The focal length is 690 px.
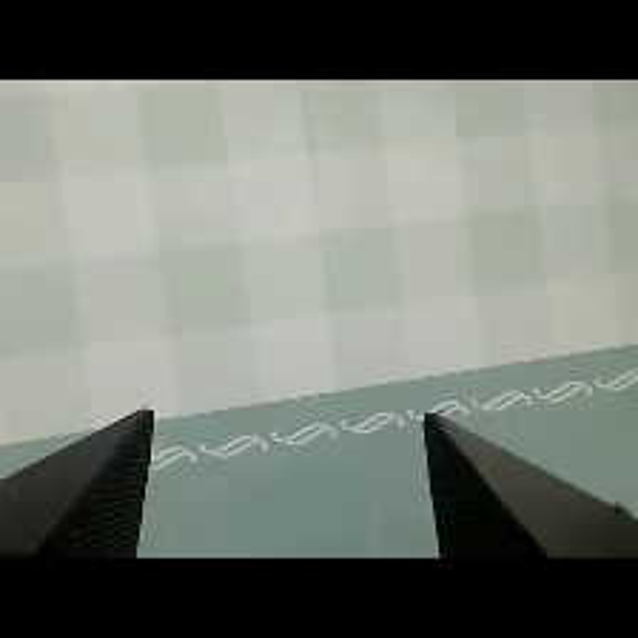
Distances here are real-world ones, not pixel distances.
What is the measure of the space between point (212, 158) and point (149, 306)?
0.255 feet

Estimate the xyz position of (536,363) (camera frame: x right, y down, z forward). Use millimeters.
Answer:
(126, 18, 361)

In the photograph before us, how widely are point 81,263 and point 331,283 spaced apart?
0.12 meters

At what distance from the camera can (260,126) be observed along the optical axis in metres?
0.34

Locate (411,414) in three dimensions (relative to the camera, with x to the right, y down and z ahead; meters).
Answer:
(0.058, 0.043, 0.349)

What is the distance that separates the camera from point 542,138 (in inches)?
14.26

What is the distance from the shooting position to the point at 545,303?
1.188ft

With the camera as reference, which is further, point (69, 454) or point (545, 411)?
point (545, 411)

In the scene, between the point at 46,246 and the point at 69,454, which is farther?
the point at 46,246

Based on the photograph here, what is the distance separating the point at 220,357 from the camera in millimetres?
332

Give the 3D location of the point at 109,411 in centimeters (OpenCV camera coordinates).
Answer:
(-8.8, 3.8, 32.2)

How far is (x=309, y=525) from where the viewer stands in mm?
337

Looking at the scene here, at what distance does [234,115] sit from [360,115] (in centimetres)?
6.3

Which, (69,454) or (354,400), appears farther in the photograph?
(354,400)

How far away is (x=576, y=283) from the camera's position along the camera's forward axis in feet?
1.20

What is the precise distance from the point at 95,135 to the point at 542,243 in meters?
0.23

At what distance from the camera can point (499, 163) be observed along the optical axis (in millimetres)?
358

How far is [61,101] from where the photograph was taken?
1.045 ft

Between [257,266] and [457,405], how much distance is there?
125mm

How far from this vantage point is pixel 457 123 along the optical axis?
0.35 metres

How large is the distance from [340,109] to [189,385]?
156 mm
